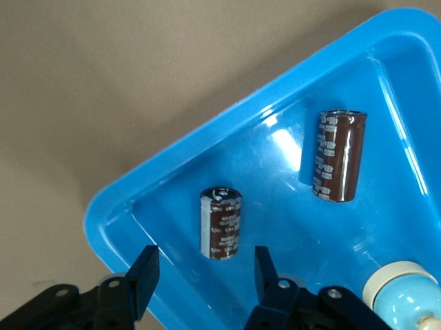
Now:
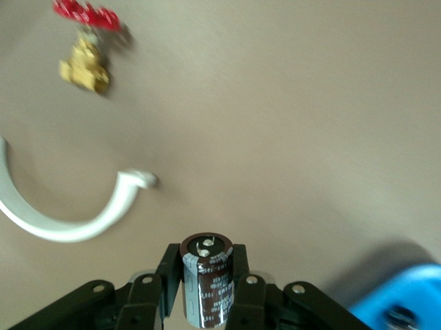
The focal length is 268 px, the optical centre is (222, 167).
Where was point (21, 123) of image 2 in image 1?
out of view
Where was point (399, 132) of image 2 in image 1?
out of view
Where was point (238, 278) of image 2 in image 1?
on the gripper
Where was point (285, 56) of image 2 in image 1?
out of view
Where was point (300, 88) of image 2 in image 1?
out of view
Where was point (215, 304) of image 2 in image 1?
moved
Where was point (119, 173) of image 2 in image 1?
out of view
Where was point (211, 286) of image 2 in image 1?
moved
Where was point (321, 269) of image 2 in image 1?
[242, 27]
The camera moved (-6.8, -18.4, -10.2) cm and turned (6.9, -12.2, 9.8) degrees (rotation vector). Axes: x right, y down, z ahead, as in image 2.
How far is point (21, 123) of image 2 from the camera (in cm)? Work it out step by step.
Match in image 1: out of view, so can't triangulate
Depth by eye ≈ 28.4 cm
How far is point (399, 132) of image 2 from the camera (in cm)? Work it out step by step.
Match in image 1: out of view, so can't triangulate
Depth by eye ≈ 25.0 cm
